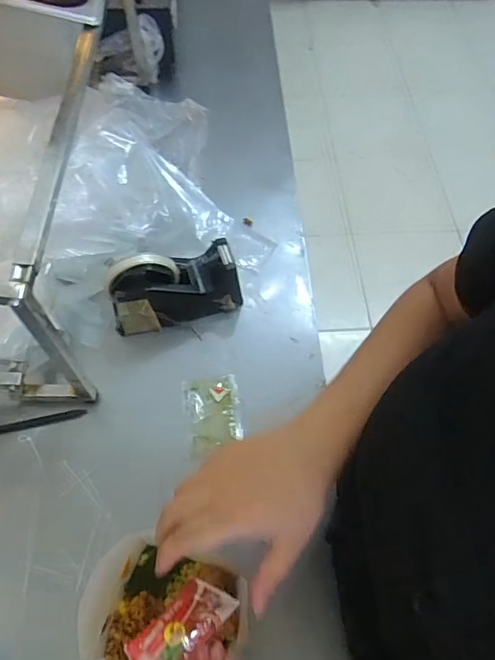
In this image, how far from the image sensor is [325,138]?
2.050 m

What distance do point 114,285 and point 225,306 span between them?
14.5 centimetres

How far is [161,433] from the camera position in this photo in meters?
0.551

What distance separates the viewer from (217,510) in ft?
1.063

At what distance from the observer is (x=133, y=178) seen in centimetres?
65.0

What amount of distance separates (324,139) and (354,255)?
60.0 centimetres

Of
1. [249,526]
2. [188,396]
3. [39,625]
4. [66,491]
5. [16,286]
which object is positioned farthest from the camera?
[188,396]

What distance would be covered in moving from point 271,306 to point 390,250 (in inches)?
51.48

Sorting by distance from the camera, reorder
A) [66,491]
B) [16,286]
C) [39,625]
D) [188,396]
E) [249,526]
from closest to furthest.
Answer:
1. [249,526]
2. [16,286]
3. [39,625]
4. [66,491]
5. [188,396]

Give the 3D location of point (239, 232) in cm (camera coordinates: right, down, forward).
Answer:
(-1.2, -14.2, 70.2)

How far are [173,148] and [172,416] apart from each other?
1.466 ft

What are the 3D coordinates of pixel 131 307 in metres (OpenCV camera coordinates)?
(-0.139, -0.027, 0.578)

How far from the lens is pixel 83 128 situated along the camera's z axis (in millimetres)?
661

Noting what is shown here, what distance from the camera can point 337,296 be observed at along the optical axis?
5.492ft

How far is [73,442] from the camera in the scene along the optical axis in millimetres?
548

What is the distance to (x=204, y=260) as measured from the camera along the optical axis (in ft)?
2.004

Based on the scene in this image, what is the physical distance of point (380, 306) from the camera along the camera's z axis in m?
1.668

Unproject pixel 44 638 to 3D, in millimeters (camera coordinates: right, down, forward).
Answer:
(-193, 294, 461)

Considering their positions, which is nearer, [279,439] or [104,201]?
[279,439]

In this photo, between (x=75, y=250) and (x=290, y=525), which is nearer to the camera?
(x=290, y=525)

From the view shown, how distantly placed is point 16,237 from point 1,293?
15.6 cm

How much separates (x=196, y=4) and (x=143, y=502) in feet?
3.400

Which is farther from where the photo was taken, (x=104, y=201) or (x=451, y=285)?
(x=104, y=201)
